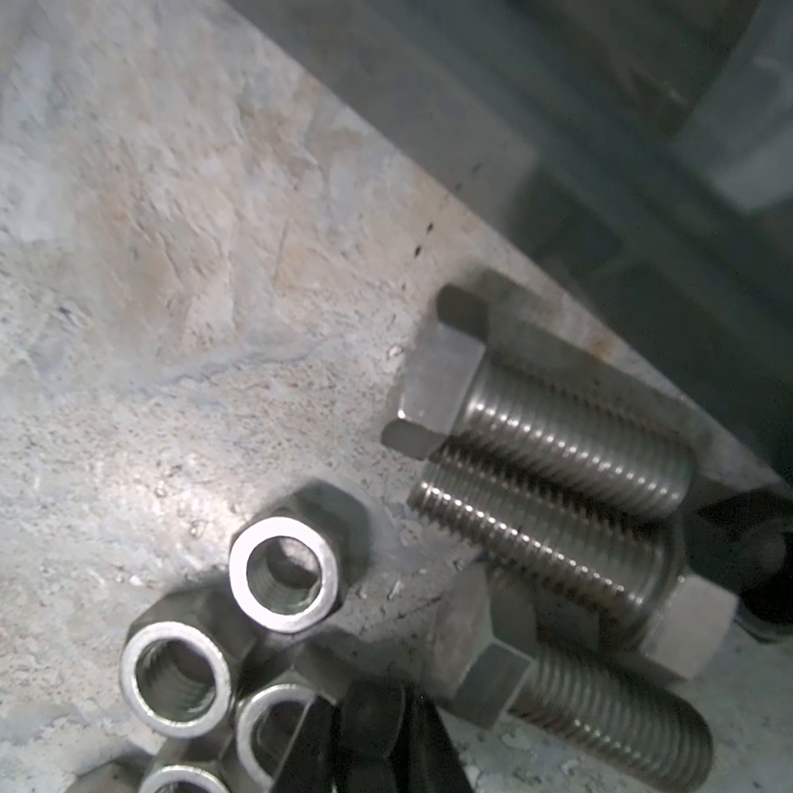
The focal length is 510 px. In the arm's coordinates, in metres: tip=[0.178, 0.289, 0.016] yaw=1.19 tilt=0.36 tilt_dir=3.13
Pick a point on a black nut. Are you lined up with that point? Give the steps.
Black nut: at (371, 761)
Spot straight below the gripper: (358, 731)
Offset right in the image: about 0.003 m
Offset up in the image: about 0.001 m
Image right, in the arm's axes = (cos(yaw), sin(yaw)) = (cos(1.19), sin(1.19)) = (0.372, 0.928)
Image up, in the arm's axes = (-sin(yaw), cos(yaw)) = (-0.928, 0.372)
Move = offset right * image right + offset up * image up = 0.003 * (0.372, 0.928) + 0.001 * (-0.928, 0.372) = (0.000, 0.003) m
New position = tip + move = (0.178, 0.289) + (0.000, 0.003) = (0.178, 0.292) m
Length of the move = sqrt(0.000^2 + 0.003^2) = 0.003 m
Lined up (within 0.02 m)? 0.003 < 0.02, so yes
